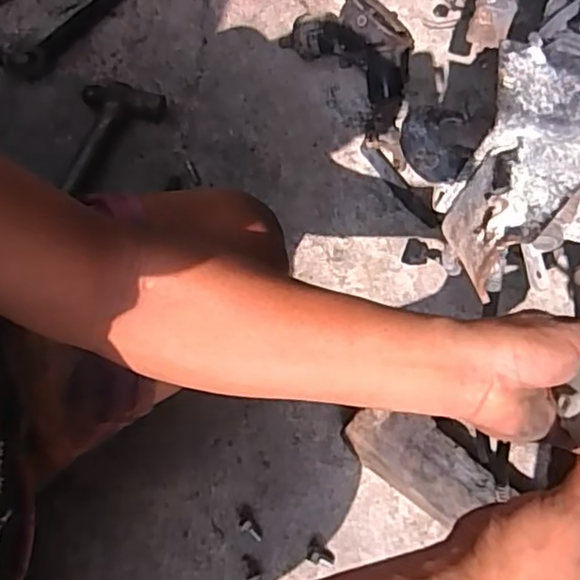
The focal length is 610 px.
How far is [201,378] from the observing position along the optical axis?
398mm

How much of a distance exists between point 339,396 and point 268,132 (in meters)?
0.52

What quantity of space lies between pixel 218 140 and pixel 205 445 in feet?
1.30

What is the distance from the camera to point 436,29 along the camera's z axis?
0.93 m

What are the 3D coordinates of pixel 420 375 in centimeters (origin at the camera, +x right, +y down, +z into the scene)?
(8.0, 5.0, 39.8)

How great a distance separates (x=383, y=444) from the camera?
27.66 inches

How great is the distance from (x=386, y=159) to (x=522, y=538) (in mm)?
572

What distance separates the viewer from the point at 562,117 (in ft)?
1.09

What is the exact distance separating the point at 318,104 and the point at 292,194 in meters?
0.15

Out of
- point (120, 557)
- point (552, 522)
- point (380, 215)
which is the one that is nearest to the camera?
point (552, 522)

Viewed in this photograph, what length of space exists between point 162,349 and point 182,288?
0.135 feet

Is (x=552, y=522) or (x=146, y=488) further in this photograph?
(x=146, y=488)

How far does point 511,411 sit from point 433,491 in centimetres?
33.3

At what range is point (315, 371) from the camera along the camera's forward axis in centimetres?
39.7

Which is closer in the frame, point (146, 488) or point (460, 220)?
point (460, 220)

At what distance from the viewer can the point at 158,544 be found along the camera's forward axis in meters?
0.71

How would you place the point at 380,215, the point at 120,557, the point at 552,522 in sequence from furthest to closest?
the point at 380,215
the point at 120,557
the point at 552,522

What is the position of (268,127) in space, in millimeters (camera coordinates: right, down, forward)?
(-31, -231, 838)

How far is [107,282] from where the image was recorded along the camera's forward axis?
35.8 centimetres

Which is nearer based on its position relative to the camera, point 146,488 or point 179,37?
point 146,488

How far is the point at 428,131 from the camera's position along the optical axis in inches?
15.58

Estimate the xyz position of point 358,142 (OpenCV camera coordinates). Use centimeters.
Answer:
(9.6, -21.2, 85.6)

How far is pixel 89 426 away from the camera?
1.639ft
